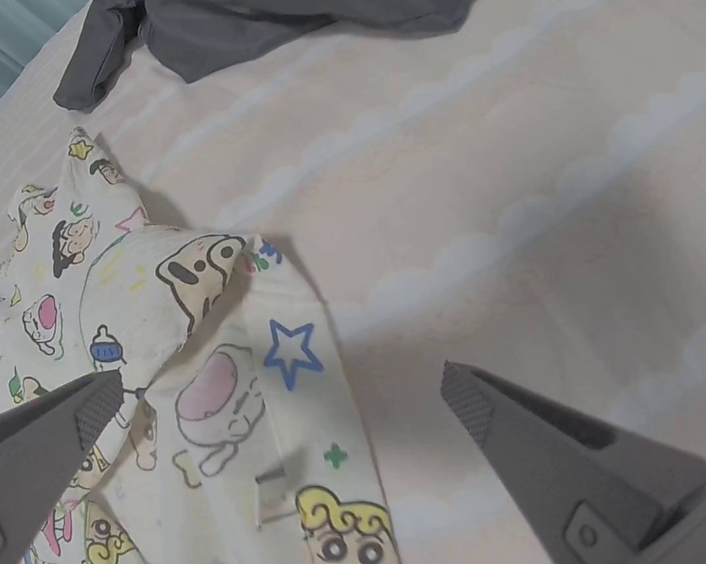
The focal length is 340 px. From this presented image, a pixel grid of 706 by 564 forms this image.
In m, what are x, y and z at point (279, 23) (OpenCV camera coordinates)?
(-0.043, -0.175, 0.185)

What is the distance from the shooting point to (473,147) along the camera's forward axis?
14.0cm

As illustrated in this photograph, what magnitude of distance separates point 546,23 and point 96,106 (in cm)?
42.5

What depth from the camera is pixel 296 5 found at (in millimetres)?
150

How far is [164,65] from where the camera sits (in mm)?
229

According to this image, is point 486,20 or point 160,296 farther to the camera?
point 486,20

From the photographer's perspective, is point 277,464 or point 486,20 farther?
point 486,20

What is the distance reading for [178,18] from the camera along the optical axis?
18.0cm

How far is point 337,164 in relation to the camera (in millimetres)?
158

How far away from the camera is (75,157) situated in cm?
19.9

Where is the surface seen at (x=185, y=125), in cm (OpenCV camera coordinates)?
(-11.8, -11.0, 20.4)

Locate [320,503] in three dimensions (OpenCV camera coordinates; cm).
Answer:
(-0.8, 8.5, 12.3)

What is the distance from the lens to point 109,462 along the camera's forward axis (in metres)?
0.141

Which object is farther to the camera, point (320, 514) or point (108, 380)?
point (320, 514)

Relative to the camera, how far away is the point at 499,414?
0.261ft

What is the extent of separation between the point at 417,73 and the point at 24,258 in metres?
0.312

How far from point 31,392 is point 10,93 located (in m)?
1.099

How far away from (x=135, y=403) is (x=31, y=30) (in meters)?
1.520

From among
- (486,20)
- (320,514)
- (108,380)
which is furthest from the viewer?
(486,20)

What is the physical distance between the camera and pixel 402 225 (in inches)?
5.59

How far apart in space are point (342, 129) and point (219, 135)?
0.086 meters

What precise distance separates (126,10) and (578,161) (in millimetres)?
432

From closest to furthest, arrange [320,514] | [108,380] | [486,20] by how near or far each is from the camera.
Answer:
[108,380] < [320,514] < [486,20]
